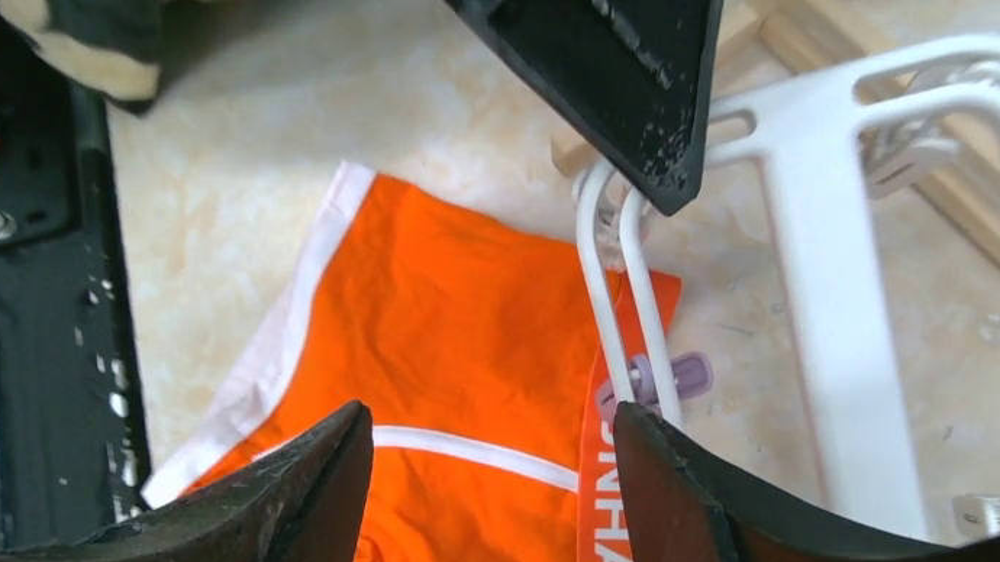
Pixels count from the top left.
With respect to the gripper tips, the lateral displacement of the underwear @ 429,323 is 4 centimetres to the left.
